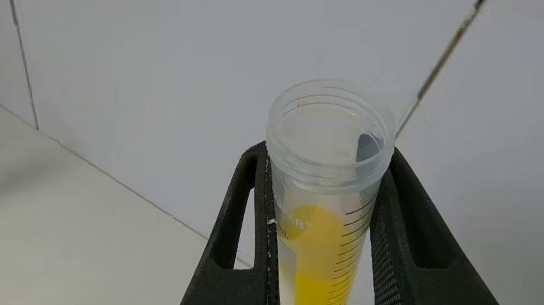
* **range to the point at (517,280) (cm):** 28.6
* **the point at (227,27) distance from lens (cm):** 29.8
* **the point at (155,143) ↔ the point at (387,93) distance (cm):** 25.7
* **depth order the point at (387,93) vs the point at (164,219) - farther:** point at (164,219)
* **the point at (173,173) camera range (cm):** 42.8
* **the point at (405,156) depth from viewpoint (cm):** 28.0
* **the point at (155,143) range from camera (cm):** 41.5
* **dist the point at (164,219) to the point at (517,280) (cm):** 37.6
